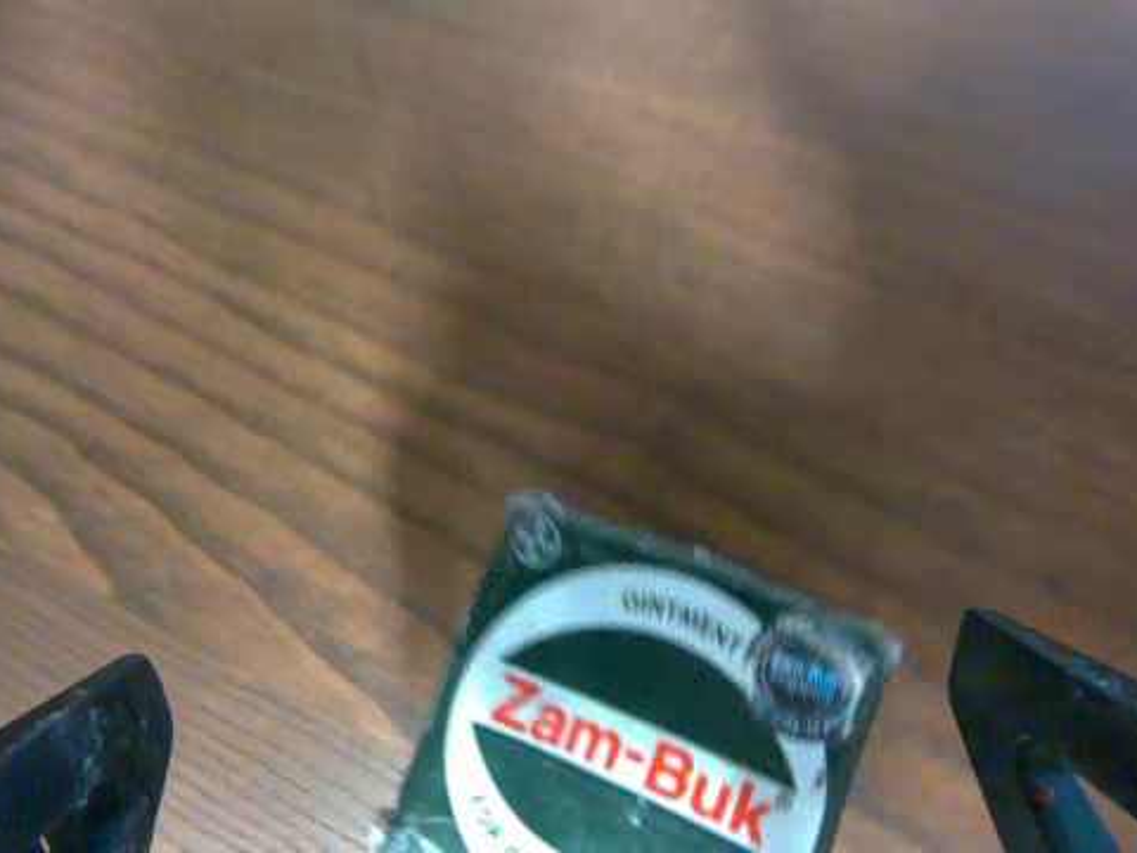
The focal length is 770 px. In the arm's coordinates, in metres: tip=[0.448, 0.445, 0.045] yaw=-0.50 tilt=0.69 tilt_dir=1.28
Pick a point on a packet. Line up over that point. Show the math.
Packet: pixel (662, 700)
Where the gripper would land: (559, 689)
Gap right in the picture ~ 0.015 m
Gap up in the picture ~ -0.001 m
Picture right, in the arm's axes = (cos(yaw), sin(yaw)) = (cos(-0.50), sin(-0.50)) = (0.878, -0.479)
Picture up, in the arm's axes = (-sin(yaw), cos(yaw)) = (0.479, 0.878)
Move = gap right * picture right + gap up * picture up = 0.015 * (0.878, -0.479) + (-0.001) * (0.479, 0.878) = (0.013, -0.008) m
Target = tip + move = (0.448, 0.445) + (0.013, -0.008) = (0.461, 0.437) m
Length of the move = sqrt(0.013**2 + (-0.008)**2) = 0.015 m
Lined up before moving (within 0.02 m)? 0.015 < 0.02, so yes
